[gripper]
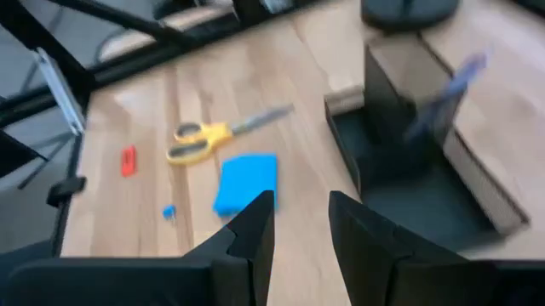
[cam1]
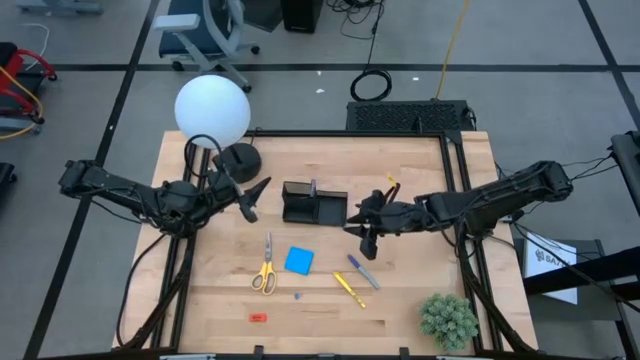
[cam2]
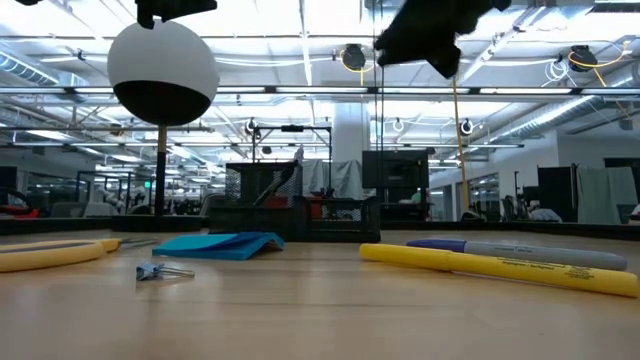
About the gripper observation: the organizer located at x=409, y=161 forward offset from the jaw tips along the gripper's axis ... 177 millimetres.
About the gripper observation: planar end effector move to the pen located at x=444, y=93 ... 132 millimetres right, 24 millimetres up.
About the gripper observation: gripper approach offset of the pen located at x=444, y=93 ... 135 millimetres.
